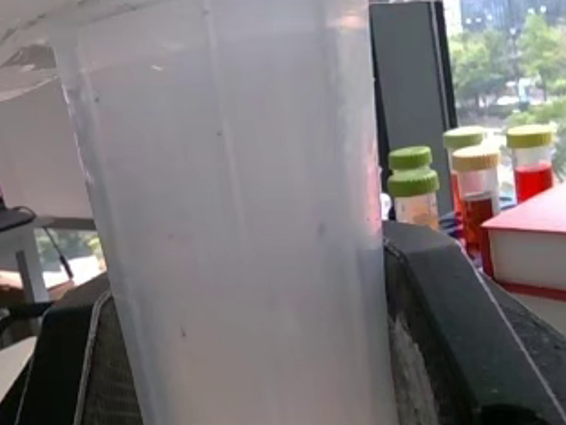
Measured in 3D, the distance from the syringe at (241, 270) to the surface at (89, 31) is 2.9 centimeters.
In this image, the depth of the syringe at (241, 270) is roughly 7.4 centimeters.
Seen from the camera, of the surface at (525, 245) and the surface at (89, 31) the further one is the surface at (525, 245).
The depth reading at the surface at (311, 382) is 7.8 centimeters.
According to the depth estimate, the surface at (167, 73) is 7.0 centimeters from the camera.
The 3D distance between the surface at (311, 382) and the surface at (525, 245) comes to 30.4 centimeters.
